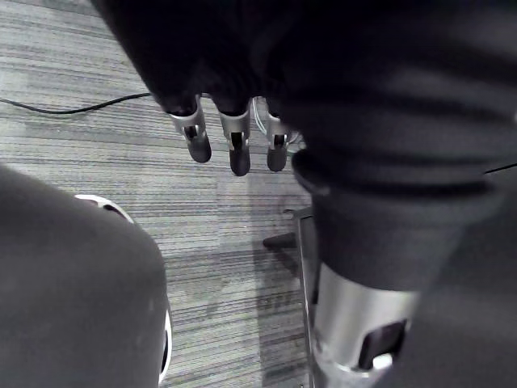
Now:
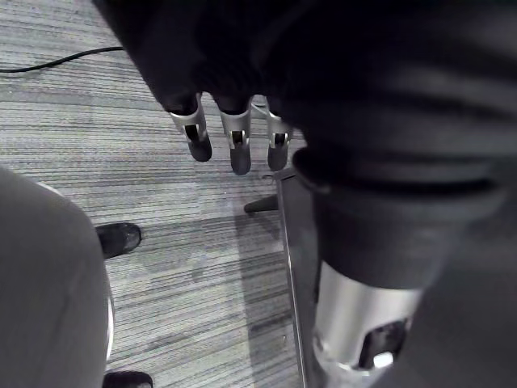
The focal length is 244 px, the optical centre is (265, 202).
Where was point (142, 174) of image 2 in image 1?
[167, 206]
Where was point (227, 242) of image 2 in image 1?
[244, 277]
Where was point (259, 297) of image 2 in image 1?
[276, 339]
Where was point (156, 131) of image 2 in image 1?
[184, 167]
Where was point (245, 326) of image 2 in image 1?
[260, 371]
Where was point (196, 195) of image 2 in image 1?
[217, 228]
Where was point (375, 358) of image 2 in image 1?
on the gripper
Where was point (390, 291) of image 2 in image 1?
on the gripper
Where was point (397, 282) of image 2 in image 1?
on the gripper
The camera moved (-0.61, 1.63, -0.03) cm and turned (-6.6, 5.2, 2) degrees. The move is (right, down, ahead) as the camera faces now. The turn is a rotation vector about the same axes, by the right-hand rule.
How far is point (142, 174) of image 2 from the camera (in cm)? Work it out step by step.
Match in image 1: (167, 206)
Lens distortion: small
Without the rotation = (167, 206) rotated by (6.6, -5.2, -2) degrees = (139, 181)
Disparity in y = 181 - 174 = 7 px, too small to triangulate
Depth by eye: about 52.6 cm
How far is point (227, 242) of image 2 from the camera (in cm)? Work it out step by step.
Match in image 1: (244, 277)
Lens distortion: small
Without the rotation = (244, 277) rotated by (6.6, -5.2, -2) degrees = (224, 249)
Disparity in y = 249 - 242 = 7 px, too small to triangulate
Depth by eye: about 59.9 cm
